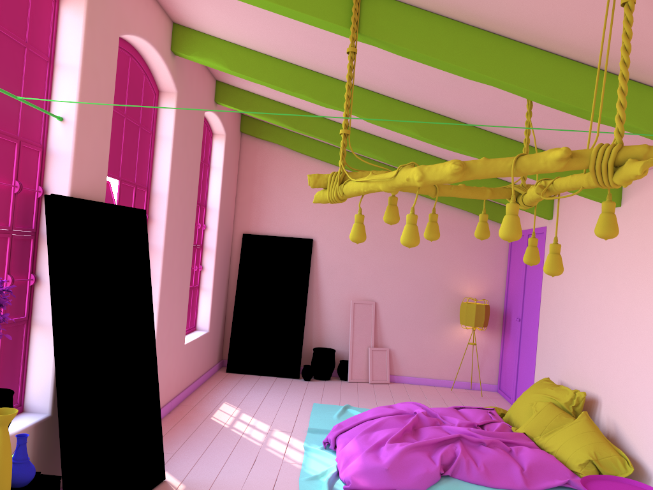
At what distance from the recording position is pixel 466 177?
8.73 ft

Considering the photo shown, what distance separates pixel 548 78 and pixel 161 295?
4244 millimetres

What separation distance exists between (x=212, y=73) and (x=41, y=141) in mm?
3670

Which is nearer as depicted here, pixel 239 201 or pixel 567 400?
pixel 567 400

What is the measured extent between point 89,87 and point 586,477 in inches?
182

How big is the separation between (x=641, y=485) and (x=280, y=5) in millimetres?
4259

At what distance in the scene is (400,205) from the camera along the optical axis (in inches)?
361

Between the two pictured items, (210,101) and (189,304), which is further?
(189,304)

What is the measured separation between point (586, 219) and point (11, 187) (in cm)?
550

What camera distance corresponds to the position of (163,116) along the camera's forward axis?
5938mm

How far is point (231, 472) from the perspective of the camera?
16.1 ft

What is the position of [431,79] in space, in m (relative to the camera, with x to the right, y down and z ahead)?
(0.86, -1.42, 4.65)

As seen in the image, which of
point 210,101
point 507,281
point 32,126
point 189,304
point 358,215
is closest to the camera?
point 358,215

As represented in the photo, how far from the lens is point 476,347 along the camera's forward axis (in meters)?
8.72

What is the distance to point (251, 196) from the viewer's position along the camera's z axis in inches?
365

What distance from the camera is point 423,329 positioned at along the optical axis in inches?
360

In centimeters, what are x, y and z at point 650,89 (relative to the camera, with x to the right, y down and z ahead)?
(198, -99, 345)

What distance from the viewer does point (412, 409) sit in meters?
5.92

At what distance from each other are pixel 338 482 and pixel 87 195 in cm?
313

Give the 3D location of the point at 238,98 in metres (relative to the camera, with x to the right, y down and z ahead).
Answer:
(-1.15, -2.01, 7.42)

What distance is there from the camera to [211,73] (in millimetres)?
7146

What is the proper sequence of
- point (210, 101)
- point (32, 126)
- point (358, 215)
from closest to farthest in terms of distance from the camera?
point (358, 215) < point (32, 126) < point (210, 101)

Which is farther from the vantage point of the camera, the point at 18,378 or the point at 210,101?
the point at 210,101
